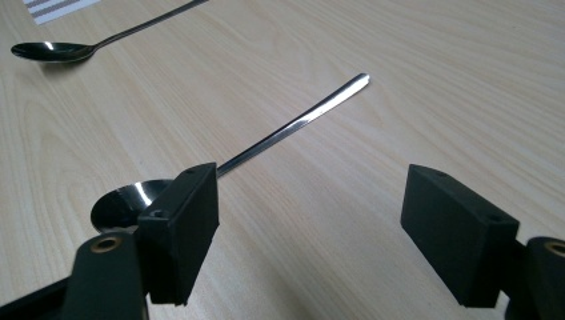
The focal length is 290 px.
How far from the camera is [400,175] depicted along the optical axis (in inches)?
6.31

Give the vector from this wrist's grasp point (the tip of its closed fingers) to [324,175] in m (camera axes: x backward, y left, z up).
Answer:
(-0.051, -0.015, -0.002)

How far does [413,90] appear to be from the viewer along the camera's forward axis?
19.4 cm

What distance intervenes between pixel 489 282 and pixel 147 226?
8.1cm

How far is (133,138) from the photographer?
0.616 ft

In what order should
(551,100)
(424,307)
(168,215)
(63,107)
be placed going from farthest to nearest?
(63,107) → (551,100) → (424,307) → (168,215)

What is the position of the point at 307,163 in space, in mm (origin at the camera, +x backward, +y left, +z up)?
(-169, -15, -2)

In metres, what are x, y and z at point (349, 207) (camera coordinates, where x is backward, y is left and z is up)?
(-0.152, -0.036, -0.025)

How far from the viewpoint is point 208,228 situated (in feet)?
0.29

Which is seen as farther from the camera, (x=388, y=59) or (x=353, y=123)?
(x=388, y=59)

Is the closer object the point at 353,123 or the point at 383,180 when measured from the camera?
the point at 383,180

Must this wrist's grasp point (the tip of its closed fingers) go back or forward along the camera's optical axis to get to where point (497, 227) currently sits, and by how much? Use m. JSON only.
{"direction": "back", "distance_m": 0.049}

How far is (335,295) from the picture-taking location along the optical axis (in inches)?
5.12

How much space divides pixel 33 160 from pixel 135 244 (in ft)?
0.57

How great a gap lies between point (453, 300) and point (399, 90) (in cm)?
12.8

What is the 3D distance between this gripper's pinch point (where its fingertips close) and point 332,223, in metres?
0.05

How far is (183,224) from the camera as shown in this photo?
0.228 ft

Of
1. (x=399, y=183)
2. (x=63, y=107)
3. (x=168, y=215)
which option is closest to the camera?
(x=168, y=215)

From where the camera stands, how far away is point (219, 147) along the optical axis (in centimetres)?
17.9

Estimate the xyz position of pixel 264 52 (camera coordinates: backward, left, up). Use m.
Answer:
(-0.224, 0.014, 0.083)

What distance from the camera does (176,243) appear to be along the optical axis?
6.6 cm

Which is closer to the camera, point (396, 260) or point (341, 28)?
point (396, 260)

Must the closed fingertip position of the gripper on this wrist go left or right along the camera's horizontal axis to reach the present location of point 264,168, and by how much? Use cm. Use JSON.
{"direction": "left", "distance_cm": 1.9}

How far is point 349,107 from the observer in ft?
0.62

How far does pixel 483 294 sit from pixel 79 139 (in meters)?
0.22

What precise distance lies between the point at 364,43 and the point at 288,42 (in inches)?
2.32
